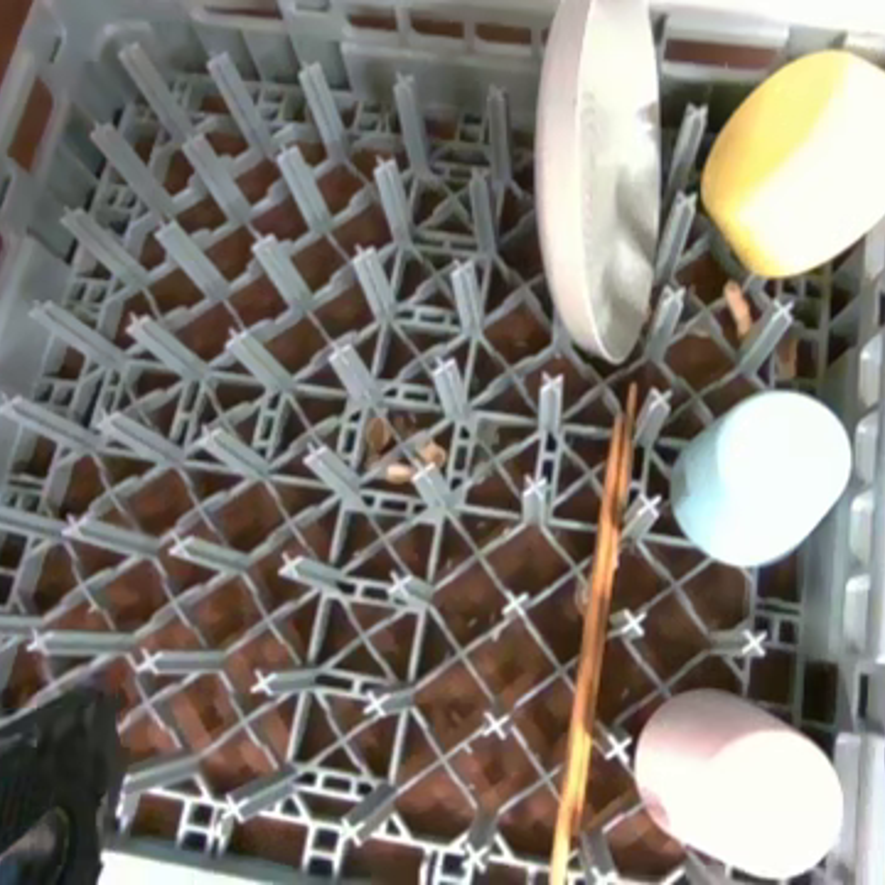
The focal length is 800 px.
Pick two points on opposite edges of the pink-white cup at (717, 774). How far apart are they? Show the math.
True span ≈ 9.9 cm
Opposite edges: (642, 728), (833, 844)
Span in pixels = √((833 - 642)² + (844 - 728)²) = 223 px
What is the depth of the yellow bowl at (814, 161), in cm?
41.3
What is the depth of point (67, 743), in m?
0.085
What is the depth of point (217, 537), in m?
0.450
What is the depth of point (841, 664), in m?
0.369
